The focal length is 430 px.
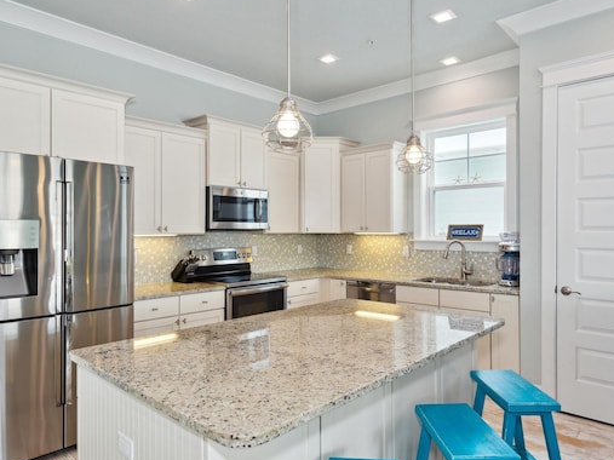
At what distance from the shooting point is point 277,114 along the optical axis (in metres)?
2.05

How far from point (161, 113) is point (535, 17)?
325cm

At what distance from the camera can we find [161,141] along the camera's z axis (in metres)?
3.73

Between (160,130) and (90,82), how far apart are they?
0.65m

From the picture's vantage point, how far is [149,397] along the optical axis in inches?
49.0

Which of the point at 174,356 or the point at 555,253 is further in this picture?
the point at 555,253

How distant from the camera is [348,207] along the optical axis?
495 centimetres

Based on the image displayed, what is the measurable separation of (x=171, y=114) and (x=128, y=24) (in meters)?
0.90

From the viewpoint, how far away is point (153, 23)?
335cm

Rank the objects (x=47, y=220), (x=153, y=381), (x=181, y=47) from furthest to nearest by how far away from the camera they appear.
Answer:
(x=181, y=47), (x=47, y=220), (x=153, y=381)

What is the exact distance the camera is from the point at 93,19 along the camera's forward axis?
331cm

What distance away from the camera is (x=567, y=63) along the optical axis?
3.16 meters

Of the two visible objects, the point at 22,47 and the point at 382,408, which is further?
the point at 22,47

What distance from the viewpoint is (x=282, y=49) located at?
12.6 feet

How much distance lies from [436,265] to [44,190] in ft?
11.8

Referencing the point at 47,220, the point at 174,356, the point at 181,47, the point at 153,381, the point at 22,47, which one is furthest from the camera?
the point at 181,47

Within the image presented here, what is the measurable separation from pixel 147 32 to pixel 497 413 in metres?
4.07

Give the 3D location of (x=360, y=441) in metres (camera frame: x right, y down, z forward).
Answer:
(0.21, 0.82, 1.66)

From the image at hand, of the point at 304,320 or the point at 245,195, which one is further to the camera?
the point at 245,195

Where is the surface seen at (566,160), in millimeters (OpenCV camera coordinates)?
(1936, -520, 3182)

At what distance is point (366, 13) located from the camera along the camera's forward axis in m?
3.22

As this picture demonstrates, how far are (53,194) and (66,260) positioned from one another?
1.36ft

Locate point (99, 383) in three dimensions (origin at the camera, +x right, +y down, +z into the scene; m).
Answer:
(-0.77, 0.57, 1.60)
